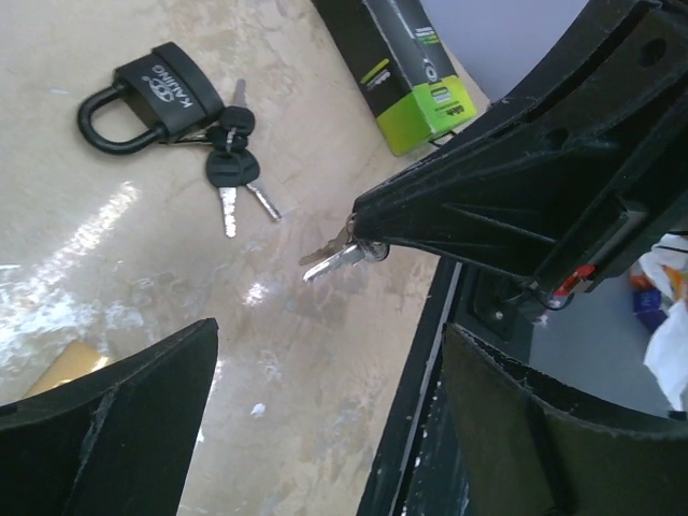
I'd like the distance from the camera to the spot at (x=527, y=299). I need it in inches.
19.4 inches
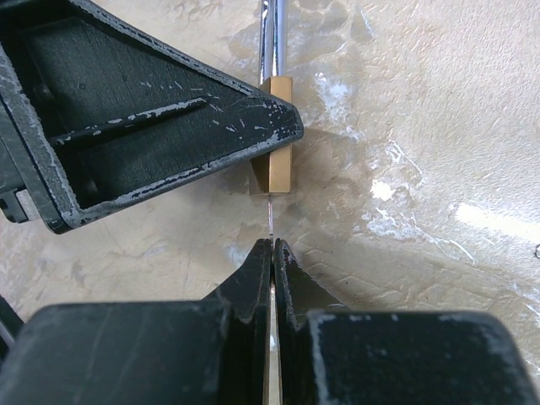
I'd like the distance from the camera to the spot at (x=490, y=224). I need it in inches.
5.0 inches
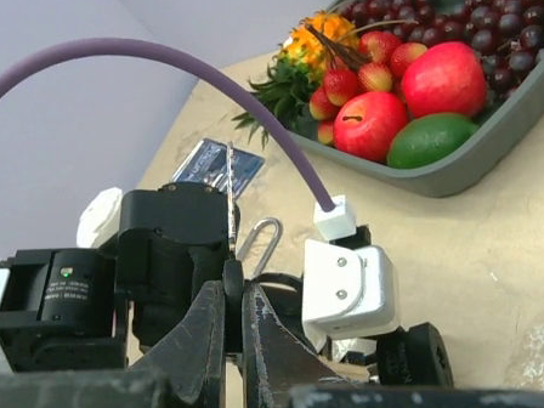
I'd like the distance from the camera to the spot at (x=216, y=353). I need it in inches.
3.4 inches
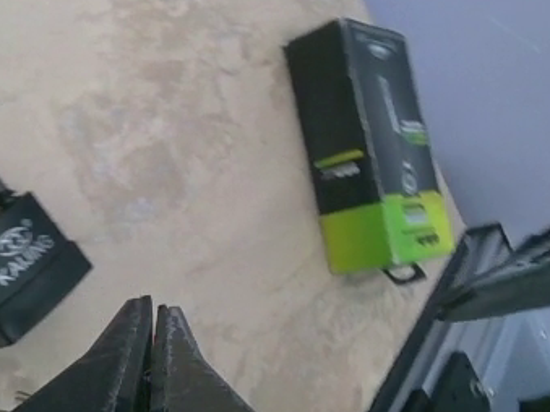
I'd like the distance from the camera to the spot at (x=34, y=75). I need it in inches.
12.5 inches
